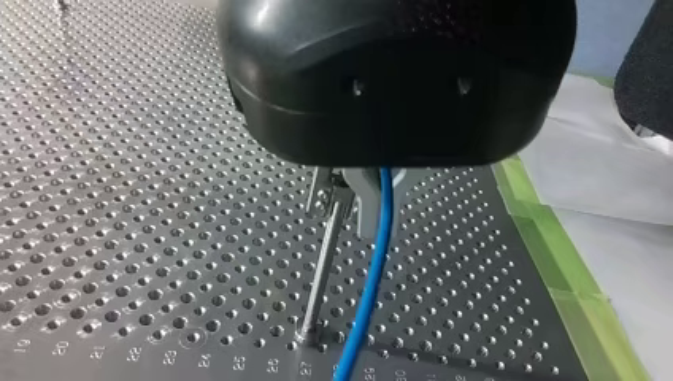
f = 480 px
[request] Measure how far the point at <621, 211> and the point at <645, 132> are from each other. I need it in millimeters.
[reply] 334 mm
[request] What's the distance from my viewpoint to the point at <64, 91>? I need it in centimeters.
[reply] 48.3 cm
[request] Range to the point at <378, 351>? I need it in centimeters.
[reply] 31.4 cm
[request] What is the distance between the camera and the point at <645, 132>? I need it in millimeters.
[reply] 768 mm
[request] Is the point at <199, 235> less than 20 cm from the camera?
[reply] Nope
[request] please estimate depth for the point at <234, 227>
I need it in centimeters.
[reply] 37.7 cm
